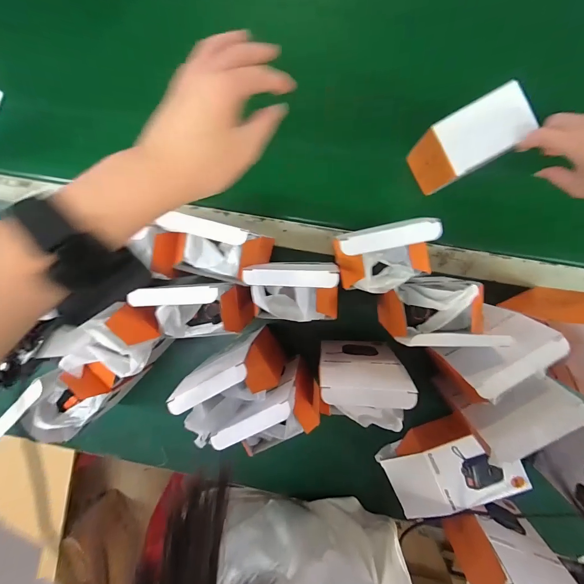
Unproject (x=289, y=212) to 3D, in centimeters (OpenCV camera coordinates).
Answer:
(-0.4, -14.3, 59.0)

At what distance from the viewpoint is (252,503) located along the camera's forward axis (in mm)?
534

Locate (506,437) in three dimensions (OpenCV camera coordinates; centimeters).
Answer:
(22.1, 15.0, 33.9)

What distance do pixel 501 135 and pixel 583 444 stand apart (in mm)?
406

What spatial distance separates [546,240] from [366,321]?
312 mm

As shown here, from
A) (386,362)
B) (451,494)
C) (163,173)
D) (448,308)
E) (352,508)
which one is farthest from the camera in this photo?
(352,508)

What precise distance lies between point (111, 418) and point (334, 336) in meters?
0.394

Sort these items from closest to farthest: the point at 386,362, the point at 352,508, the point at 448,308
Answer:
1. the point at 448,308
2. the point at 386,362
3. the point at 352,508

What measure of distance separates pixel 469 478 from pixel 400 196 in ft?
1.417

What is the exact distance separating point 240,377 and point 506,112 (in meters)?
0.396

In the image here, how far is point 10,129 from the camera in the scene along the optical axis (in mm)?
550

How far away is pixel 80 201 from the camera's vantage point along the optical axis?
7.02 inches

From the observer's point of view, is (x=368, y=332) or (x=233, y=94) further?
(x=368, y=332)

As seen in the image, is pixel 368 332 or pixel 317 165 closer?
pixel 368 332

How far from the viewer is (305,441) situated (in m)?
0.564

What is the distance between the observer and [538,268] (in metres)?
0.471

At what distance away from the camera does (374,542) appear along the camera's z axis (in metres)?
0.455

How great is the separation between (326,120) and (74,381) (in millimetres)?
533

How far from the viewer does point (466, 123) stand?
0.354 metres

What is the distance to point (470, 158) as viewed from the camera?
14.16 inches

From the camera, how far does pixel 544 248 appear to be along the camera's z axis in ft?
1.737

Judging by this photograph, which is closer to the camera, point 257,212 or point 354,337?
point 354,337

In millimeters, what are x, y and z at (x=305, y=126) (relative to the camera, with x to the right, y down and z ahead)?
(24, -282, 559)
